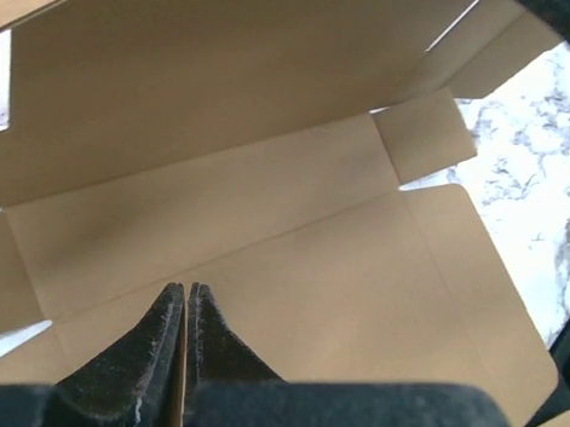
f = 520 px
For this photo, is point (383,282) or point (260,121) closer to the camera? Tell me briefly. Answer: It looks like point (260,121) is nearer.
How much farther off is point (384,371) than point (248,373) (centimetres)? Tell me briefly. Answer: Approximately 24.3 centimetres.
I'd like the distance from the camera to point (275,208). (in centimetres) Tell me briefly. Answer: Roughly 32.0 centimetres from the viewpoint.
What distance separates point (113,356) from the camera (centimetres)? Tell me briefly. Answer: That's 8.8 centimetres.
